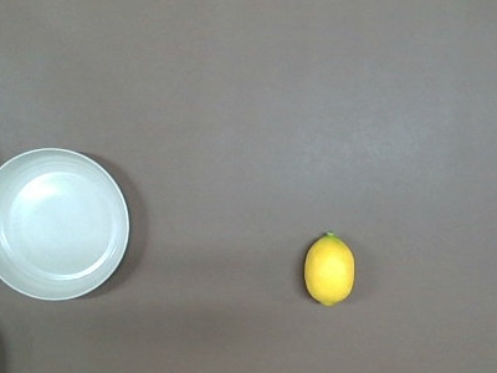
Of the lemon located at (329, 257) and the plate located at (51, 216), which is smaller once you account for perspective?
The lemon.
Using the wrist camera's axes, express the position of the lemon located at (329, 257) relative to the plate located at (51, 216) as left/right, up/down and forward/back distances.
363mm right, 50mm down, 37mm back.
